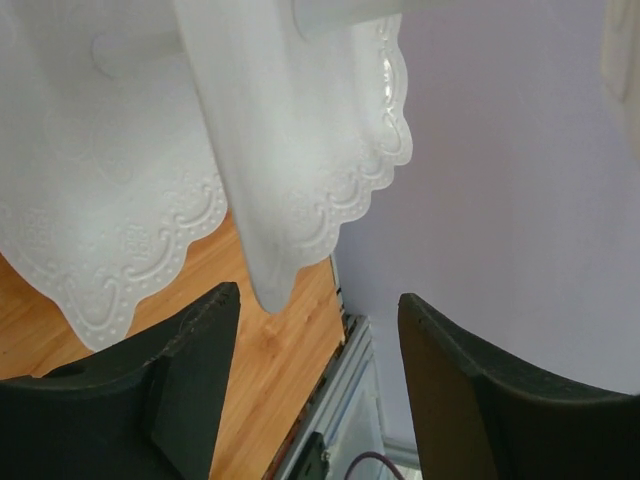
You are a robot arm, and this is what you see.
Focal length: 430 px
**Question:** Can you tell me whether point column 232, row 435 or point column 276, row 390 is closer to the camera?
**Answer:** Point column 232, row 435, by the look of it.

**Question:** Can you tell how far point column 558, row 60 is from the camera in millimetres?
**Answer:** 434 millimetres from the camera.

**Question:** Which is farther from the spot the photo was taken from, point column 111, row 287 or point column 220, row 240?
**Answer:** point column 220, row 240

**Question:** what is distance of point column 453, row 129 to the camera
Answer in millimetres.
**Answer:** Depth: 505 millimetres.

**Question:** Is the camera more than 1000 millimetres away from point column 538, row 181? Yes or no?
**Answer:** no

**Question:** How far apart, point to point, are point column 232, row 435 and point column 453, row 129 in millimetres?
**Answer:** I'd say 401 millimetres.

